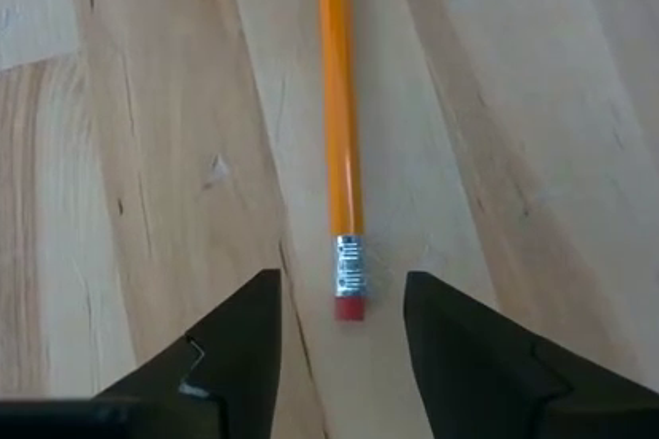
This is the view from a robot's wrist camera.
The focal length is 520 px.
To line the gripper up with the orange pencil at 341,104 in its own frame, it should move 0.1 cm to the right and 3.5 cm up.
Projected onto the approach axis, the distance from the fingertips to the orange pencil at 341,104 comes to 3.3 cm.
